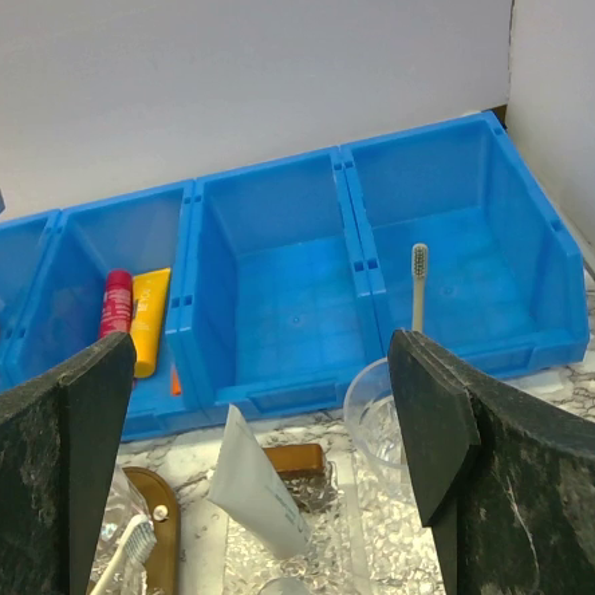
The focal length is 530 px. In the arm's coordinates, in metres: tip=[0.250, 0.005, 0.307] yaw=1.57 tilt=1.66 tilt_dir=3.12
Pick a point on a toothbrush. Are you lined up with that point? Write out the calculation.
Toothbrush: at (136, 547)
Going straight down, the gripper lands: below the picture
Offset right in the picture: about -0.108 m
Offset up in the picture: about 0.000 m
Picture right, in the arm's axes = (cos(yaw), sin(yaw)) = (cos(1.57), sin(1.57)) = (0.001, 1.000)
Picture up, in the arm's axes = (-sin(yaw), cos(yaw)) = (-1.000, 0.001)
Move = offset right * picture right + offset up * picture up = -0.108 * (0.001, 1.000) + 0.000 * (-1.000, 0.001) = (0.000, -0.108) m
Goal = tip + move = (0.250, 0.005) + (0.000, -0.108) = (0.250, -0.103) m
Distance to move = sqrt(0.000^2 + (-0.108)^2) = 0.108 m
Lined up (within 0.02 m)? 0.108 >= 0.02, so no
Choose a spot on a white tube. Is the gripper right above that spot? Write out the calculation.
White tube: at (248, 488)
Going straight down, the gripper lands: below the picture
Offset right in the picture: about -0.049 m
Offset up in the picture: about 0.026 m
Picture right, in the arm's axes = (cos(yaw), sin(yaw)) = (cos(1.57), sin(1.57)) = (0.001, 1.000)
Picture up, in the arm's axes = (-sin(yaw), cos(yaw)) = (-1.000, 0.001)
Move = offset right * picture right + offset up * picture up = -0.049 * (0.001, 1.000) + 0.026 * (-1.000, 0.001) = (-0.026, -0.049) m
Goal = tip + move = (0.250, 0.005) + (-0.026, -0.049) = (0.224, -0.044) m
Distance to move = sqrt((-0.026)^2 + (-0.049)^2) = 0.055 m
Lined up (within 0.02 m)? 0.055 >= 0.02, so no
